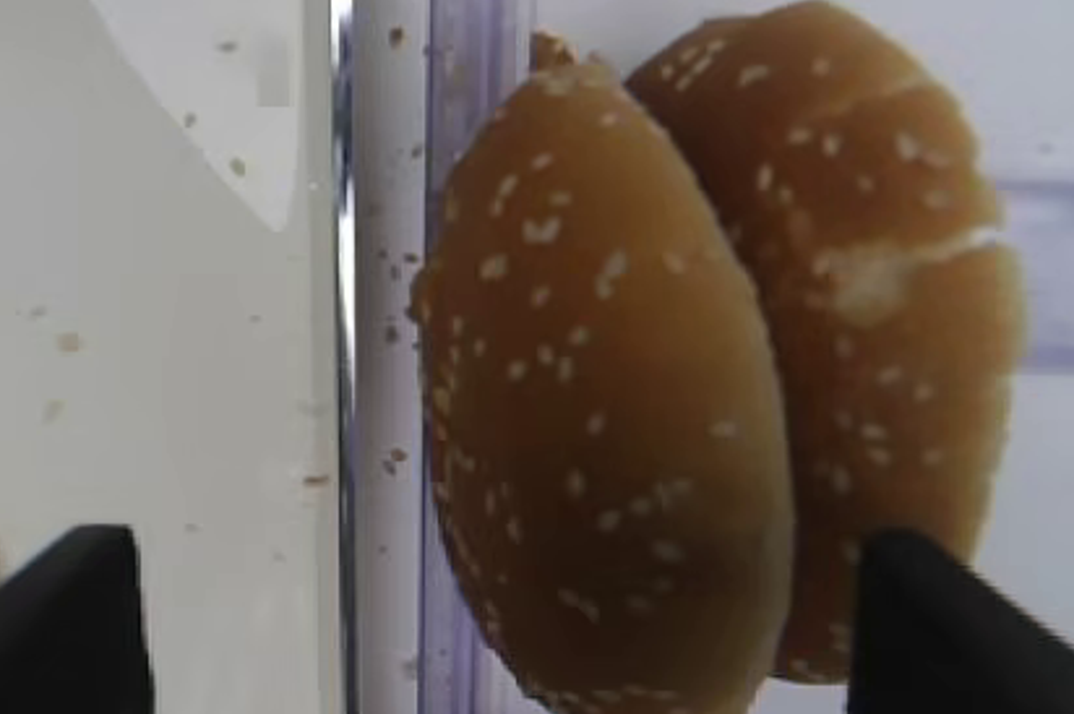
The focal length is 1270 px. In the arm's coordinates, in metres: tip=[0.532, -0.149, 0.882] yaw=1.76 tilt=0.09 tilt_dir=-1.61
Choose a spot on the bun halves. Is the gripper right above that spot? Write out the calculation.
Bun halves: at (728, 368)
Going straight down, the gripper lands at: (516, 504)
Gap right in the image: about 0.022 m
Gap up in the image: about 0.018 m
Image right, in the arm's axes = (cos(yaw), sin(yaw)) = (cos(1.76), sin(1.76)) = (-0.188, 0.982)
Image up, in the arm's axes = (-sin(yaw), cos(yaw)) = (-0.982, -0.188)
Move = gap right * image right + gap up * image up = 0.022 * (-0.188, 0.982) + 0.018 * (-0.982, -0.188) = (-0.022, 0.018) m
Target = tip + move = (0.532, -0.149) + (-0.022, 0.018) = (0.510, -0.131) m
Distance to move = sqrt((-0.022)^2 + 0.018^2) = 0.028 m
Lined up (within 0.02 m)? 0.028 >= 0.02, so no
